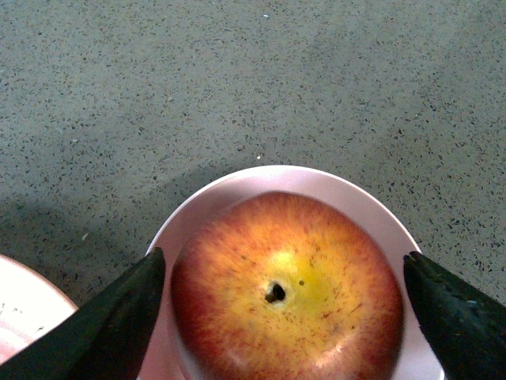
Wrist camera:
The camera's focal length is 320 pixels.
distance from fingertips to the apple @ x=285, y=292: 2.0 cm.
